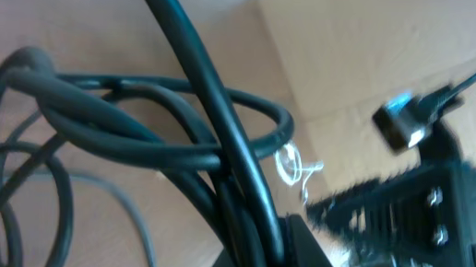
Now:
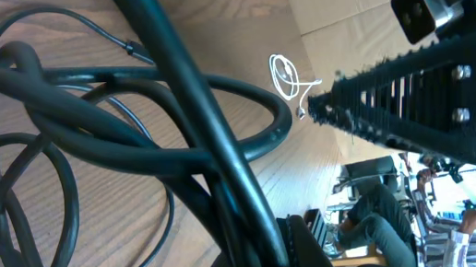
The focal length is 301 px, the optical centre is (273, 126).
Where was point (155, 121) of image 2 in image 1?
[166, 212]
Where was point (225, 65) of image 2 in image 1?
hidden
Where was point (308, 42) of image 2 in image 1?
[310, 128]
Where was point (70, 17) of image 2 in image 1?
hidden
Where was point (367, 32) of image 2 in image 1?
[365, 119]
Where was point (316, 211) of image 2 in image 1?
out of view
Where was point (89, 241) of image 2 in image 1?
out of view
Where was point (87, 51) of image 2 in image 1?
hidden
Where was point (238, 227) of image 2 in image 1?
on the gripper
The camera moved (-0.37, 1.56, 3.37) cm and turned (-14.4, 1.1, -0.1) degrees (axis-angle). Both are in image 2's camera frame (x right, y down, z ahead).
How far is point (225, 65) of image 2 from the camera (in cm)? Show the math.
In image 1: hidden, so can't triangulate
Depth ≈ 45.0 cm
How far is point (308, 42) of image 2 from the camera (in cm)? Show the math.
In image 1: (310, 128)
Lens distortion: small
Without the rotation = (310, 128) rotated by (14.4, -1.1, 0.1) degrees = (305, 51)
Disparity in y = 51 - 42 = 9 px, too small to triangulate
Depth ≈ 84.9 cm
